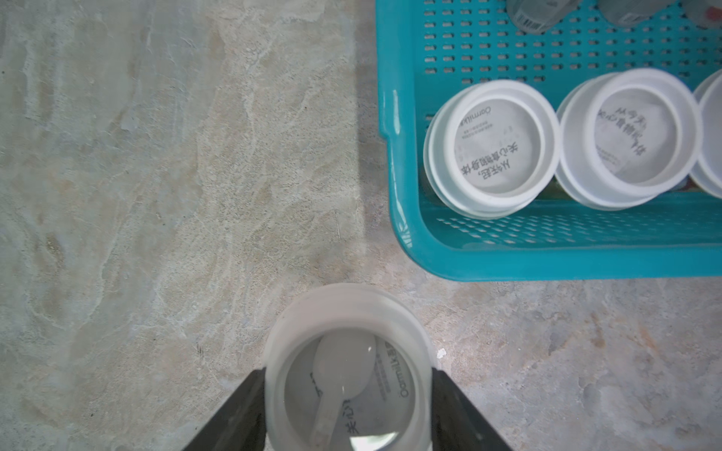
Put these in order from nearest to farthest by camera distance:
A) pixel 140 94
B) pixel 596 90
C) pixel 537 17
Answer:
pixel 596 90, pixel 537 17, pixel 140 94

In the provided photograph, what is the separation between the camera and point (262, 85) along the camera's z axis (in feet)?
0.699

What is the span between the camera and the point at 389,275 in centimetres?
21.4

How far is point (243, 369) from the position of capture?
212 millimetres

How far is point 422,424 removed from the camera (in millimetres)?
84

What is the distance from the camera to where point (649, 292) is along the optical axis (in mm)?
213

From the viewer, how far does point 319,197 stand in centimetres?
21.4

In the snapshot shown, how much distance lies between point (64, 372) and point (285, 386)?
26.3 cm

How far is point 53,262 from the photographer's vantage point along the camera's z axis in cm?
21.4

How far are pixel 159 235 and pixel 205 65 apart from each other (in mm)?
140

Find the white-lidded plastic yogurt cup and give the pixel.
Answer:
(347,367)

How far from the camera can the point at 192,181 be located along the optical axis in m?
0.214

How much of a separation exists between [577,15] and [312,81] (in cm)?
22.4

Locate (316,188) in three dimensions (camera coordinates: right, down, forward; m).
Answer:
(-0.030, -0.037, 0.214)

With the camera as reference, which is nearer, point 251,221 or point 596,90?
point 596,90

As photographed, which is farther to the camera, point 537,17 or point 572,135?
point 537,17

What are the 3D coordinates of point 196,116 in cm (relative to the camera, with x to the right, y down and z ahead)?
(-13.1, -9.4, 21.4)

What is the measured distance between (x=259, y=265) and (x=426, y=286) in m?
0.142
